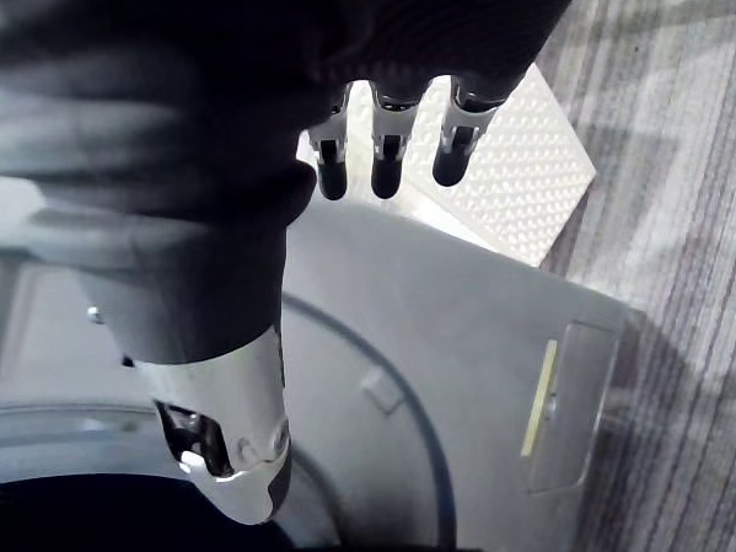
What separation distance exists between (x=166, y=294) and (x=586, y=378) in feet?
1.334

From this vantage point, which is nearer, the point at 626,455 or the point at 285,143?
the point at 285,143

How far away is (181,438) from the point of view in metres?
0.072

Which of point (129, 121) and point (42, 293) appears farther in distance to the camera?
point (42, 293)

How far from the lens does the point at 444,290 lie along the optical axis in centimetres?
23.9

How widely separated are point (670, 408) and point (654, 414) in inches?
0.65

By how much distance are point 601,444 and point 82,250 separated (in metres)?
0.523

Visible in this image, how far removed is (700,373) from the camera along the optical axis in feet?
1.250

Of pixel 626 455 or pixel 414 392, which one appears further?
pixel 626 455

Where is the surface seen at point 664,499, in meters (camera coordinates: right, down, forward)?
(0.300, 0.227, 0.379)

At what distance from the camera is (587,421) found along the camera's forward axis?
0.381 metres

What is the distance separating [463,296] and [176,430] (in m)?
0.206

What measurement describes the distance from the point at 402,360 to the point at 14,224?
184 mm

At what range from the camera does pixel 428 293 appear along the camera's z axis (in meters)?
0.230

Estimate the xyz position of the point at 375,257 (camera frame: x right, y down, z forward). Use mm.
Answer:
(4, -10, 205)

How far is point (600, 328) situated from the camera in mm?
374

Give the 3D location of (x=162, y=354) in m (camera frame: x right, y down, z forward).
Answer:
(-0.035, 0.013, 0.062)

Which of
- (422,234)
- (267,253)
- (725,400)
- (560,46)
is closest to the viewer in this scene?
(267,253)

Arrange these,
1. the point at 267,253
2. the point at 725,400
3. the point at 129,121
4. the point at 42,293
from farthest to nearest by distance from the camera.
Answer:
the point at 725,400 → the point at 42,293 → the point at 267,253 → the point at 129,121

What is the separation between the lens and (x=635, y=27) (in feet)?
1.516

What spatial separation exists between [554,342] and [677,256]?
0.208 meters

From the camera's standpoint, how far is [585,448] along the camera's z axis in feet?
1.271

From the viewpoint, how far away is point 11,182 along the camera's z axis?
11.1cm
